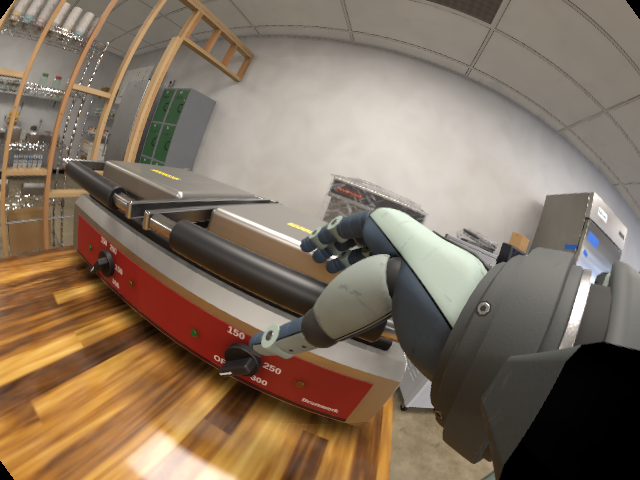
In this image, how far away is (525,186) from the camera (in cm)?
160.9

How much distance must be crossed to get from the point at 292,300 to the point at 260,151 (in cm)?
237.6

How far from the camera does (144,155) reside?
2151mm

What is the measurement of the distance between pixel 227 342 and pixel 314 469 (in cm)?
17.3

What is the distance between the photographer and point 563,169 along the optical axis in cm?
142.7

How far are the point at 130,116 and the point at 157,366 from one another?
318.7 centimetres

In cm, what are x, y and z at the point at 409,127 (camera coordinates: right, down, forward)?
(81.3, -102.2, 185.4)

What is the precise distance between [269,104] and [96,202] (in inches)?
91.97

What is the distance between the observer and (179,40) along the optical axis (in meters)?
1.22

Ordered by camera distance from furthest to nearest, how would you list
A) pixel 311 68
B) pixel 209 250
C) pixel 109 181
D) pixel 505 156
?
1. pixel 311 68
2. pixel 505 156
3. pixel 109 181
4. pixel 209 250

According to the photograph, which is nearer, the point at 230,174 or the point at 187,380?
the point at 187,380

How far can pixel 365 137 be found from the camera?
1969 millimetres

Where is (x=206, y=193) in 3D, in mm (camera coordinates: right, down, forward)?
(-163, -67, 305)

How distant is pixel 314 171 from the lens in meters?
2.13

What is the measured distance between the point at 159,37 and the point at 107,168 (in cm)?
428.2

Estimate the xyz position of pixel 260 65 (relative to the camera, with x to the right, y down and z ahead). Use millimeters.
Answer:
(-687, -2016, 2122)

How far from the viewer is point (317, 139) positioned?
208.1 centimetres

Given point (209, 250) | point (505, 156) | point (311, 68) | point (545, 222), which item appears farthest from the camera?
point (311, 68)

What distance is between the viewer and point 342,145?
2.03 metres

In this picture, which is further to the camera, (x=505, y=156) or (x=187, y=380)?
(x=505, y=156)

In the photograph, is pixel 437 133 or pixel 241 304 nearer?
pixel 241 304

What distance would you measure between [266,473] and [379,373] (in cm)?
15.9

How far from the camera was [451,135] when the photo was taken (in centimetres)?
176.1
